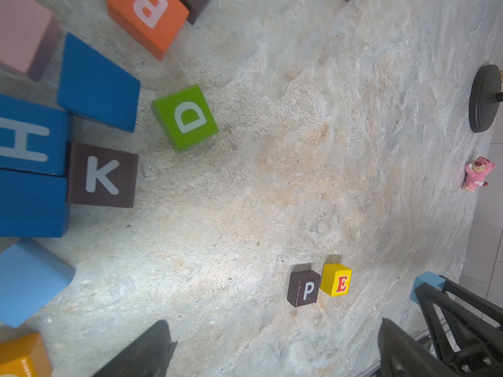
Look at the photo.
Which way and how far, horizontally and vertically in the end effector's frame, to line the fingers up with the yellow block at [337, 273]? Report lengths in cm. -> right by 7cm; down by 8cm
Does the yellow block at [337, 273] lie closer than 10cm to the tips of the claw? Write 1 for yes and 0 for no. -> 0
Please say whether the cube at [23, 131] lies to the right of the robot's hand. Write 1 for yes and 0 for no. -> 0
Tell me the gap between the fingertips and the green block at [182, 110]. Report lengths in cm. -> about 12cm
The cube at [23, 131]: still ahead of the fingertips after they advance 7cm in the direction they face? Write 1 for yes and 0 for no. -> 0
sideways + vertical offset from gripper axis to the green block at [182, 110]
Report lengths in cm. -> left by 6cm; up by 8cm
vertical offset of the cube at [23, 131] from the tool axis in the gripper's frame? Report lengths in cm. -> up by 7cm
